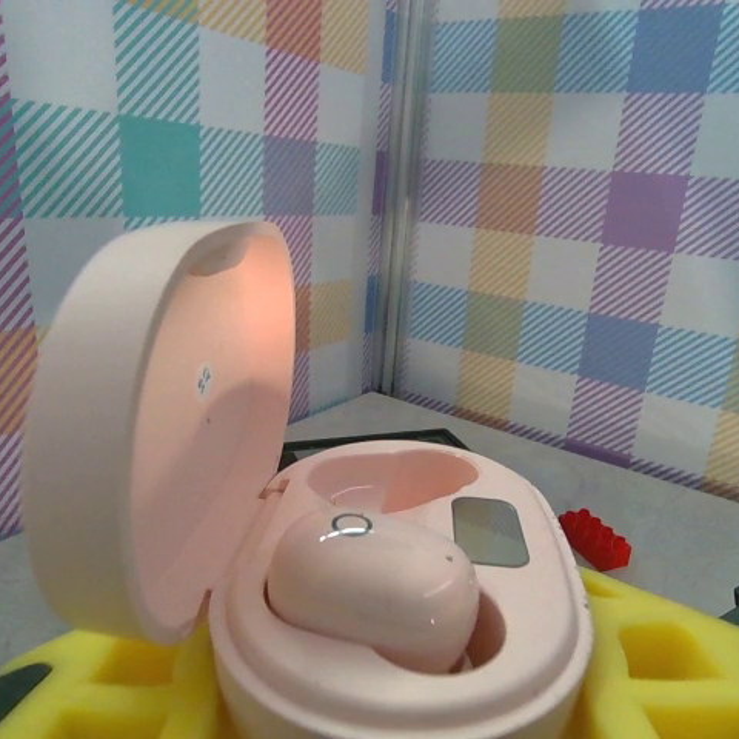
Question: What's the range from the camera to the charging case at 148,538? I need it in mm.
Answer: ~63 millimeters

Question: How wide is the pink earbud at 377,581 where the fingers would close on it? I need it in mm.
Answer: ~14 millimeters

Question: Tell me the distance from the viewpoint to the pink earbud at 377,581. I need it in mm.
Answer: ~62 millimeters

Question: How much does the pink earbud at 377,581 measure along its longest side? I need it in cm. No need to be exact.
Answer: ~2 centimeters

